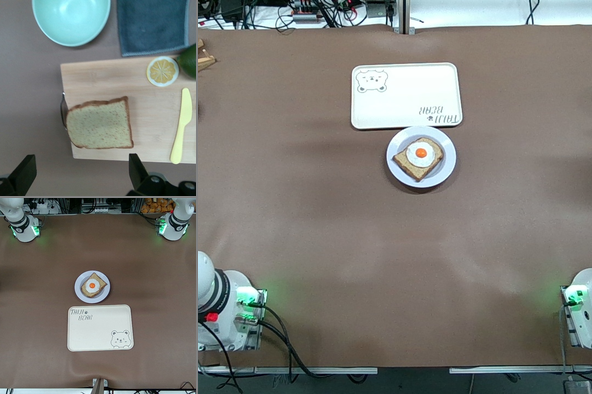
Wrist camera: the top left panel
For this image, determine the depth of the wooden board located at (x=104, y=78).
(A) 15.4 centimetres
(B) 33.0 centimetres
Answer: (B) 33.0 centimetres
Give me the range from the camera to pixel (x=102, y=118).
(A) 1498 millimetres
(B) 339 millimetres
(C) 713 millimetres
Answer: (B) 339 millimetres
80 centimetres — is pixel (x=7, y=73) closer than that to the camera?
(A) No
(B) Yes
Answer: (B) Yes
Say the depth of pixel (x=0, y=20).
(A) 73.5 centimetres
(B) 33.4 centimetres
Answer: (B) 33.4 centimetres
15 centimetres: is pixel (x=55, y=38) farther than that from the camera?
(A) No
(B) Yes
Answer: (B) Yes
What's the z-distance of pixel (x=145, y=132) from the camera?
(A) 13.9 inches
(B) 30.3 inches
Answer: (A) 13.9 inches
